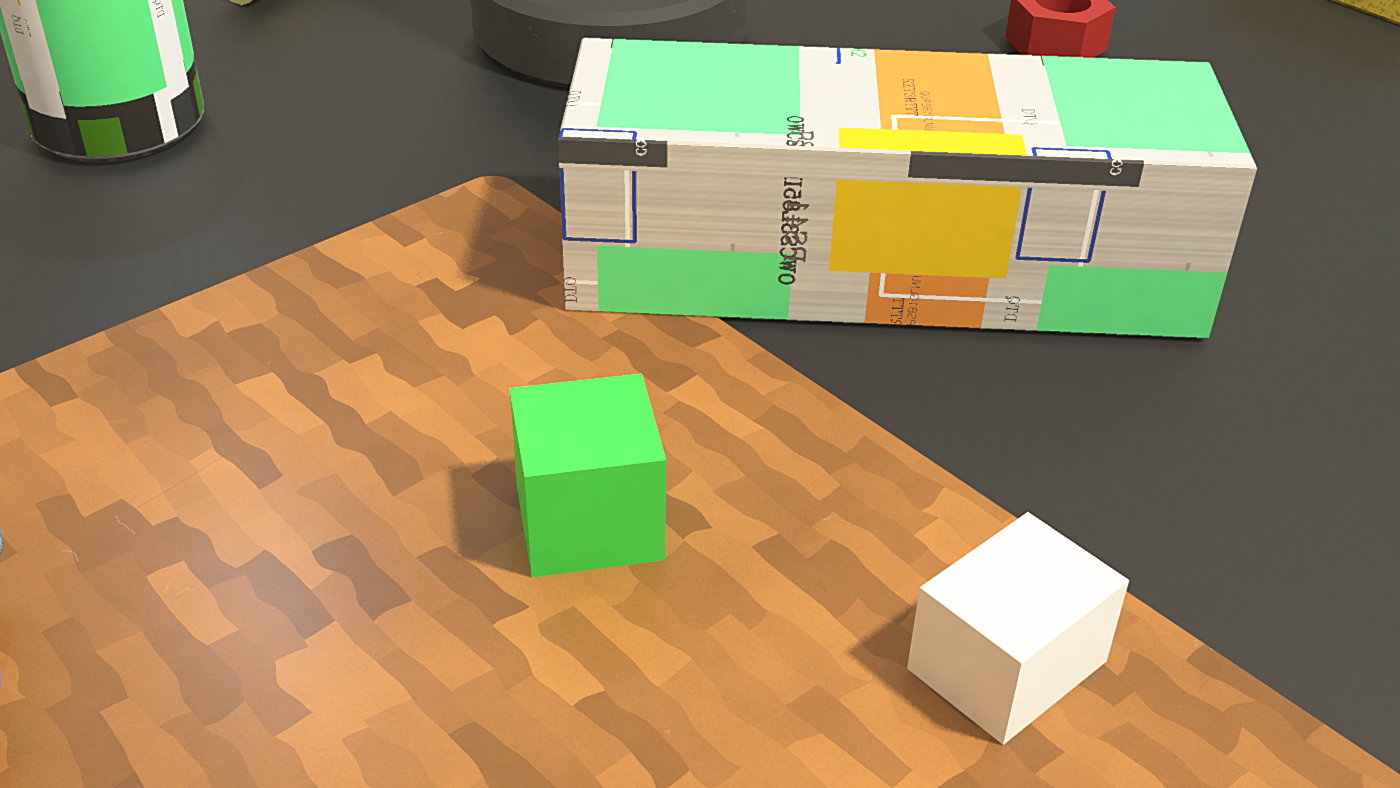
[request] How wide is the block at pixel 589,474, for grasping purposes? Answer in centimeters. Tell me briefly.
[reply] The block at pixel 589,474: about 3.9 cm.
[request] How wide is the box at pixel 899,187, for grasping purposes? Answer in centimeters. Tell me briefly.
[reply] The box at pixel 899,187: about 9.3 cm.
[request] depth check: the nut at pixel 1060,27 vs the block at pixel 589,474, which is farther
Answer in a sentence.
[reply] The nut sits farther back.
